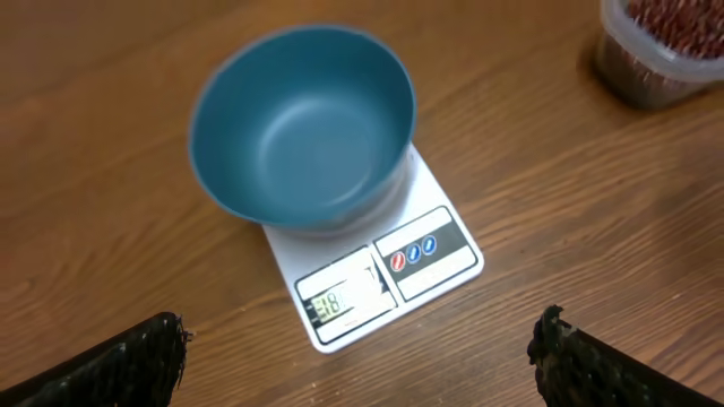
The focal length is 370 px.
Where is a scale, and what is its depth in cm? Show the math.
Pixel: (363, 273)
Endpoints: (291, 294), (453, 206)
Size in the image = sqrt((453 - 291)^2 + (294 - 206)^2) = 184 px
Actual size ≈ 15.1 cm
Distance from the camera = focal length * actual size / size in the image = 370 * 15.1 / 184 = 30.4 cm
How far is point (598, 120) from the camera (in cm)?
33.9
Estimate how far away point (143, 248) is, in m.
0.355
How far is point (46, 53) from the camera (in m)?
0.486
